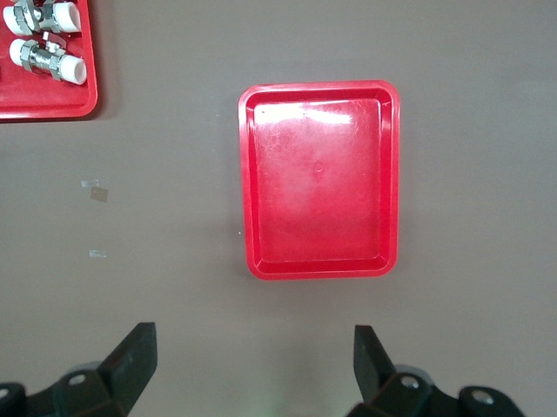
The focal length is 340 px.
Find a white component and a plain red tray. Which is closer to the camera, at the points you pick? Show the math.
White component: pixel (72, 65), depth: about 52.9 cm
Plain red tray: pixel (319, 141), depth: about 58.5 cm
Compare the depths: 52.9 < 58.5
Closer: white component
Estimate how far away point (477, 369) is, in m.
0.654
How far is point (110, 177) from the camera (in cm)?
60.3
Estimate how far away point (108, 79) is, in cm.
57.5
